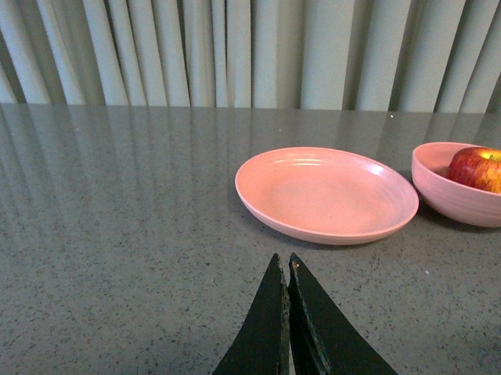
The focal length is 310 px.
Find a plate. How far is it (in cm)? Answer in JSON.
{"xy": [326, 192], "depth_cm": 36.6}
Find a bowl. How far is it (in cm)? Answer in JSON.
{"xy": [450, 195], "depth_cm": 29.0}
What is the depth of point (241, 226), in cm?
31.0
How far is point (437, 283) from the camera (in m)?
0.25
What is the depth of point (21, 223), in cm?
31.0
